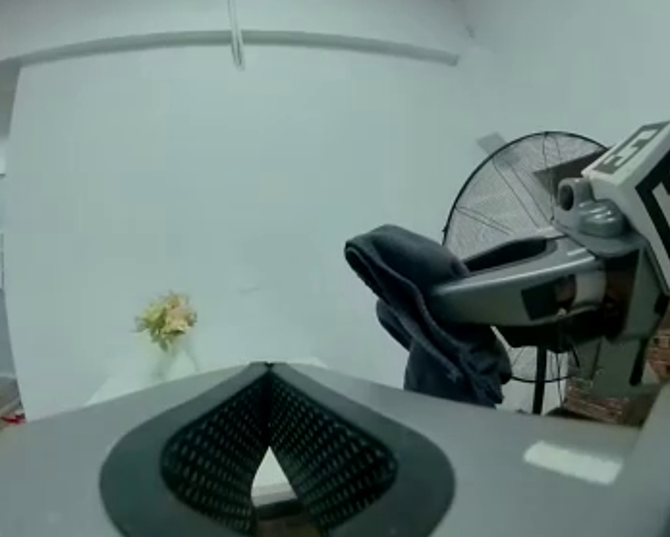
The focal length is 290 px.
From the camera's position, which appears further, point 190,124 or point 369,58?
point 369,58

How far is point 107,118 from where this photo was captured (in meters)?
0.796

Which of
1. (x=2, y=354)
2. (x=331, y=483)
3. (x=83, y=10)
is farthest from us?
(x=2, y=354)

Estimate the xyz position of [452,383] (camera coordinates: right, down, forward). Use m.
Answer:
(0.077, 0.073, 0.186)

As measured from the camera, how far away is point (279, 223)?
1.074 m

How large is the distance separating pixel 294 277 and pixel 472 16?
185.8 centimetres

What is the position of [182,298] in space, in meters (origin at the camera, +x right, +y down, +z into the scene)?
(-0.457, 0.102, 0.807)

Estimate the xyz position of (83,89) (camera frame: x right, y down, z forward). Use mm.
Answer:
(-971, -708, 744)

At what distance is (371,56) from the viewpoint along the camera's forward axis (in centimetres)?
122.8

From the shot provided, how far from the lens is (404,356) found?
128.1 cm

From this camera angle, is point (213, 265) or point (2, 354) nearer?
point (213, 265)

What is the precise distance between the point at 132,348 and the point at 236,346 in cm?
38.6

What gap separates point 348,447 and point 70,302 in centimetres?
118.7

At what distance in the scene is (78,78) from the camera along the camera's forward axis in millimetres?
727

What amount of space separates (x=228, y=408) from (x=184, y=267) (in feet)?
3.288

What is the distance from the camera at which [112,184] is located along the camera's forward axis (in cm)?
82.8

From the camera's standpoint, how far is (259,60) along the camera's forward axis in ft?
3.338

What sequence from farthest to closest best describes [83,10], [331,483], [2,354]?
[2,354] > [83,10] > [331,483]

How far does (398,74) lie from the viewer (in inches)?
50.66

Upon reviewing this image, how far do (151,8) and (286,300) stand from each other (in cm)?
139.0

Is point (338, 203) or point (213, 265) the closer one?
point (213, 265)

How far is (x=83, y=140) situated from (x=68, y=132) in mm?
84

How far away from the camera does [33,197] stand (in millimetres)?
703
